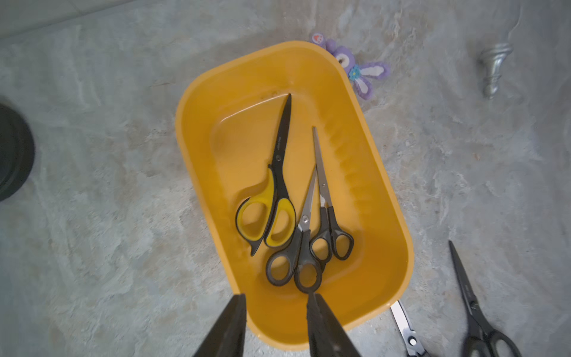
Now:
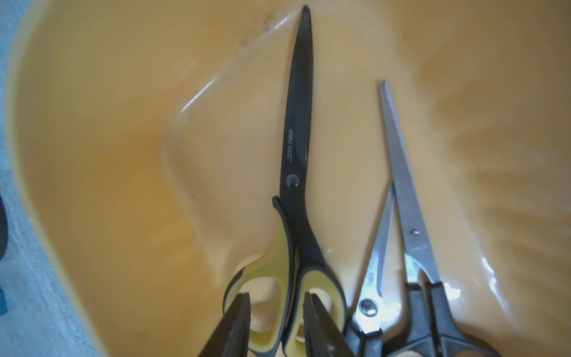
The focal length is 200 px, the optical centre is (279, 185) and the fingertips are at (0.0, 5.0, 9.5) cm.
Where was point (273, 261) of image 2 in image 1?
[266, 194]
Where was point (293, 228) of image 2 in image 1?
[276, 180]
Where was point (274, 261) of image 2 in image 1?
[266, 194]
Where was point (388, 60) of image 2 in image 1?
[316, 119]
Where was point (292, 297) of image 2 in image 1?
[272, 212]
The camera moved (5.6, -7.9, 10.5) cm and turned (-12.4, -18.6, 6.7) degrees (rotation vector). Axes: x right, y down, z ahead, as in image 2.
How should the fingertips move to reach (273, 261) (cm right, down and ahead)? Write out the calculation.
Match in image 1: (266, 194)
Lens distortion: small
Without the rotation = (266, 194) rotated by (12.4, 18.6, -6.7) degrees = (331, 147)
Disparity in y = 147 - 261 = -114 px
Pixels from centre = 147 - 185 = -38 px
Depth = (focal length * move down - pixels from centre * move ahead) / disparity = (200 * (-7.9) - (-38) * 10.5) / (-114) = (-1580 - (-399)) / (-114) = -1181 / (-114) = 10.4 cm
Right of the camera: about -0.3 cm
Down from the camera: about 3.7 cm
Offset = (right, down, depth) - fingertips = (-0.3, 3.7, 10.4) - (0.0, 5.0, 9.5) = (-0.3, -1.3, 0.9) cm
Between the fingers? maybe
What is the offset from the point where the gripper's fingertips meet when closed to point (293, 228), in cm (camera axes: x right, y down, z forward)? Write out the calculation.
Match in image 1: (276, 180)
Lens distortion: small
Without the rotation = (276, 180) rotated by (12.4, 18.6, -6.7) degrees = (341, 130)
Disparity in y = 130 - 228 = -98 px
Pixels from centre = 130 - 185 = -55 px
Depth = (focal length * move down - pixels from centre * move ahead) / disparity = (200 * (-7.9) - (-55) * 10.5) / (-98) = (-1580 - (-577.5)) / (-98) = -1002.5 / (-98) = 10.2 cm
Right of the camera = (x - centre x) * depth / focal length = (293 - 279) * 10.2 / 200 = 0.7 cm
Down from the camera = (y - centre y) * depth / focal length = (228 - 185) * 10.2 / 200 = 2.2 cm
Offset = (right, down, depth) - fingertips = (0.7, 2.2, 10.2) - (0.0, 5.0, 9.5) = (0.7, -2.8, 0.7) cm
Between the fingers? no
